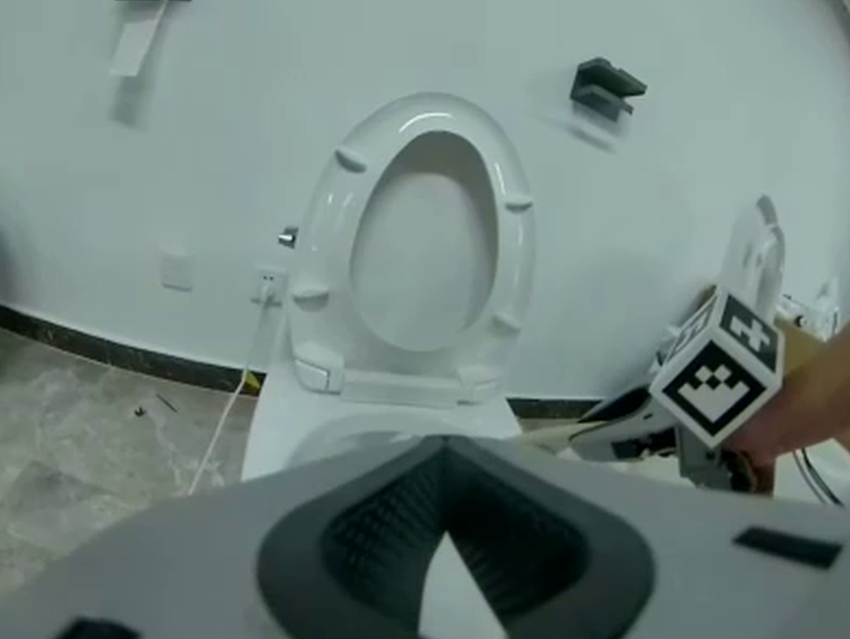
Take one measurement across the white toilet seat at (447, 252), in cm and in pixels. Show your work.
Actual size ≈ 34.3 cm
Opposite edges: (299, 236), (533, 262)
Size in the image = √((533 − 299)² + (262 − 236)²) = 235 px
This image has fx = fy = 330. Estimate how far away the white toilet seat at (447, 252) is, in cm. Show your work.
Depth = focal length × actual size / size in the image = 330 × 34.3 / 235 = 48.2 cm
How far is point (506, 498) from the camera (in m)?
0.07
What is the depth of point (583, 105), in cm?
80.2
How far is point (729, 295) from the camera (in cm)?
20.1
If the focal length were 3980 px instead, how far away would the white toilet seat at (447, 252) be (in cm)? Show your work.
Depth = focal length × actual size / size in the image = 3980 × 34.3 / 235 = 580.9 cm
